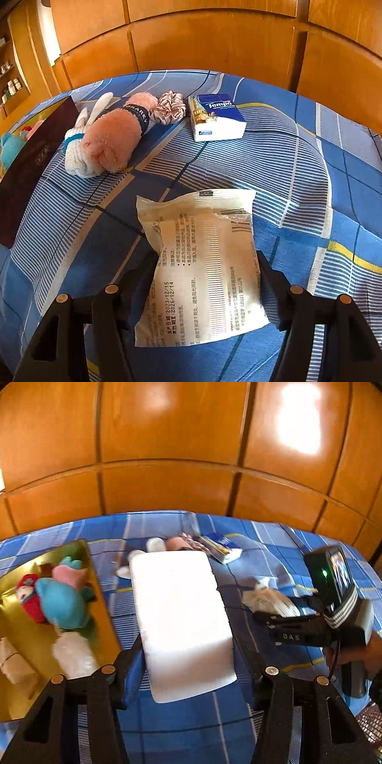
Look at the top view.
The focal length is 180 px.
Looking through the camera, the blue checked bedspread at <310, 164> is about 144 mm away.
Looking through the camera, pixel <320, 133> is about 189 mm away.
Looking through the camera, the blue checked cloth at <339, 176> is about 149 mm away.
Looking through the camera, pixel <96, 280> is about 107 mm away.
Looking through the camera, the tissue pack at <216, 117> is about 167 mm away.
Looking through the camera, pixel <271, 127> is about 178 mm away.
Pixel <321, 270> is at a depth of 96 mm.
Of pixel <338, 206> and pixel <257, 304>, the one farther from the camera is pixel <338, 206>.
